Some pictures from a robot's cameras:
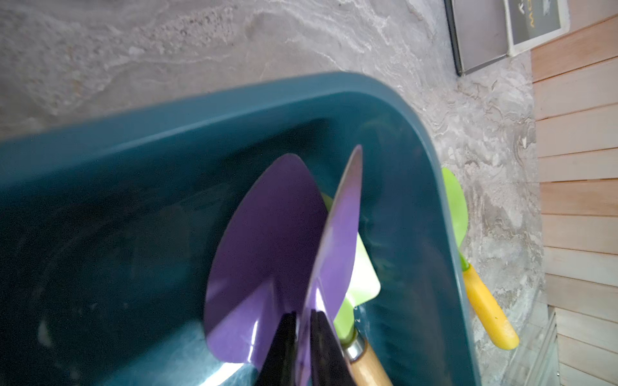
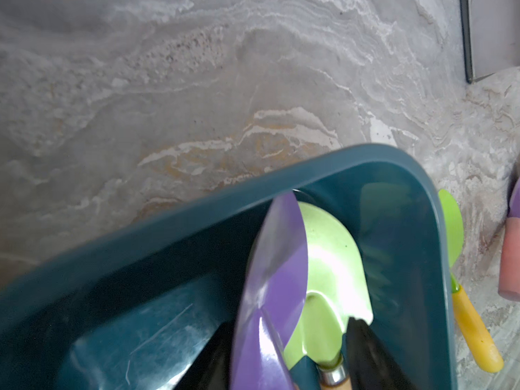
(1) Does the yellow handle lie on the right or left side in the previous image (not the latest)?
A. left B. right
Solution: B
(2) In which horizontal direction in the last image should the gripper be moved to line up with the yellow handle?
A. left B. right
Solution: B
